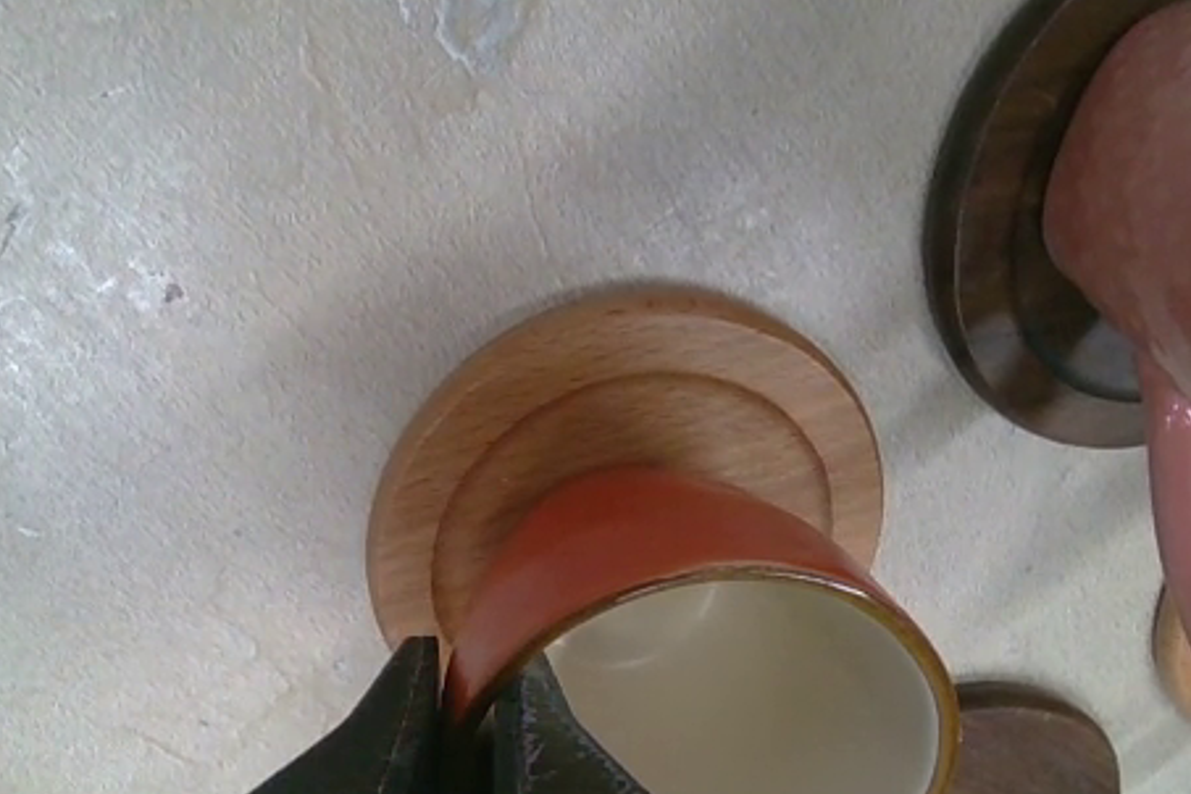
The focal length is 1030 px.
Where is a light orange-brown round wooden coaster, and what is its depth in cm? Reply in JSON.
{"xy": [690, 382], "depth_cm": 16.1}
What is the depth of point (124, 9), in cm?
12.8
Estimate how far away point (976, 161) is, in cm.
15.2
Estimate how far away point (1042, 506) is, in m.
0.19
